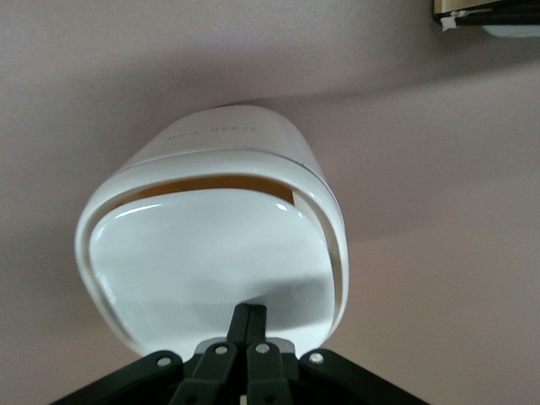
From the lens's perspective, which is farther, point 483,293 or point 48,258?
point 483,293

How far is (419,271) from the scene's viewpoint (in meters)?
0.334

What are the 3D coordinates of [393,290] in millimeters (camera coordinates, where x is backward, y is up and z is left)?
(-345, -94, -128)

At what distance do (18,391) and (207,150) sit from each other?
1.532 feet

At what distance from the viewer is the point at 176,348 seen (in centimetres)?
16.7

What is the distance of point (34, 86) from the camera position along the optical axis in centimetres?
23.9

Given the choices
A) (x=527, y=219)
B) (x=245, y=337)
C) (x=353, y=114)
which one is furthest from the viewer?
(x=527, y=219)

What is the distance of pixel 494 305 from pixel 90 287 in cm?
40.2

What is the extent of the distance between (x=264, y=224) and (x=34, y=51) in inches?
8.88

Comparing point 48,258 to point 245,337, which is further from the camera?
point 48,258

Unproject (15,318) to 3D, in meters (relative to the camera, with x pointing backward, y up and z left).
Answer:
(-0.346, -0.124, 0.277)

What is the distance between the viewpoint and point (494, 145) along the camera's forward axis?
0.898 ft

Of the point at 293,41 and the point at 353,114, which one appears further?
the point at 353,114

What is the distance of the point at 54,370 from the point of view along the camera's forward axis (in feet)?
1.269

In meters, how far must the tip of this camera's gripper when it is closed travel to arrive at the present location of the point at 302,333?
0.027

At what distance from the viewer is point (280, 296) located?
0.148 meters

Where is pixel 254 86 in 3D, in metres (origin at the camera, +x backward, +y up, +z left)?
(-0.245, 0.088, 0.015)

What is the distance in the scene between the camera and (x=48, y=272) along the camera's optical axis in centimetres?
32.0

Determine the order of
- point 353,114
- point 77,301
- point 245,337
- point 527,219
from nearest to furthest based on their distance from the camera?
point 245,337 < point 353,114 < point 527,219 < point 77,301

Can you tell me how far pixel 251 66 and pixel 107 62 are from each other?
4.11 inches

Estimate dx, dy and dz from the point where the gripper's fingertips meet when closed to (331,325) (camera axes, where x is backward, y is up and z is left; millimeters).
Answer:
(-3, -6, -38)

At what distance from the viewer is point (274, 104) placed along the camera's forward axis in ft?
0.825

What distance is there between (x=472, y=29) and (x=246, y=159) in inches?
8.39

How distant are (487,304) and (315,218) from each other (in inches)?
13.06

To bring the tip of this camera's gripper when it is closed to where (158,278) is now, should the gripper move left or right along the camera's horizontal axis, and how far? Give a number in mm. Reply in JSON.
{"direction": "left", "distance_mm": 42}

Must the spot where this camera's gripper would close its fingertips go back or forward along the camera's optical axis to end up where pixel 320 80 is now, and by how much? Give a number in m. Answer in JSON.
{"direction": "forward", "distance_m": 0.090}

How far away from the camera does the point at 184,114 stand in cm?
25.3
